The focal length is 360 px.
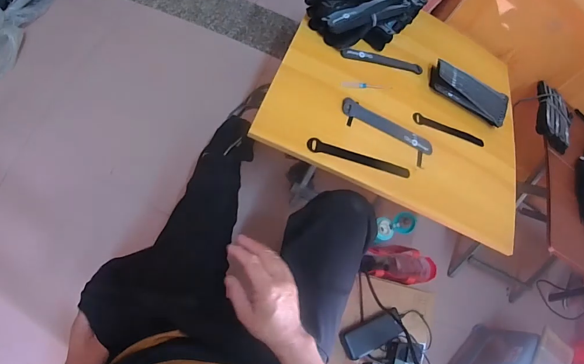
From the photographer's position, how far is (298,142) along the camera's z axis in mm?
601

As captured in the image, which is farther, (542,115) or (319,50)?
(542,115)

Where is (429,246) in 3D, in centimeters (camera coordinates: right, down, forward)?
(48.0, 22.4, 118.1)

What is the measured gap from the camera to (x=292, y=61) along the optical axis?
656 mm

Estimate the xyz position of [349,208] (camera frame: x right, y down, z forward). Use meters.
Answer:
(0.090, 0.042, 0.563)

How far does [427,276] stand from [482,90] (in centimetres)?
50.2

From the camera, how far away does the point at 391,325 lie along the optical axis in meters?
0.798

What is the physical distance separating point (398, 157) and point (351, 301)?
35.8 centimetres

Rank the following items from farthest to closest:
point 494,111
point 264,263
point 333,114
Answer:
1. point 494,111
2. point 333,114
3. point 264,263

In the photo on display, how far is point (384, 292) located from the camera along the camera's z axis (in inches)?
31.80

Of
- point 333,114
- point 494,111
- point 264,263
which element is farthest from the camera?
point 494,111

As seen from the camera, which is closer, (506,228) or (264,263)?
(264,263)

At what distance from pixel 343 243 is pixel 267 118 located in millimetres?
241

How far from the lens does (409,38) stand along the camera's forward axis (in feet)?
2.606

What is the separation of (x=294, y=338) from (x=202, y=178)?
1.410ft

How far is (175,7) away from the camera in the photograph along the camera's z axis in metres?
1.246

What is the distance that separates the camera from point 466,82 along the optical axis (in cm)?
72.3

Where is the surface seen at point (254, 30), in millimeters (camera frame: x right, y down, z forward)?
(-137, -584, 1304)

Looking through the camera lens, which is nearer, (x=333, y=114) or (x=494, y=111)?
(x=333, y=114)

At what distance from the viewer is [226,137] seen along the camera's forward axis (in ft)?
2.844

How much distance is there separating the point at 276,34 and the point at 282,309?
1.160 meters

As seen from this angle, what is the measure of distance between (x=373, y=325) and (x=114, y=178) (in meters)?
0.822

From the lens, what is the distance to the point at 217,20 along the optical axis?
1266 millimetres
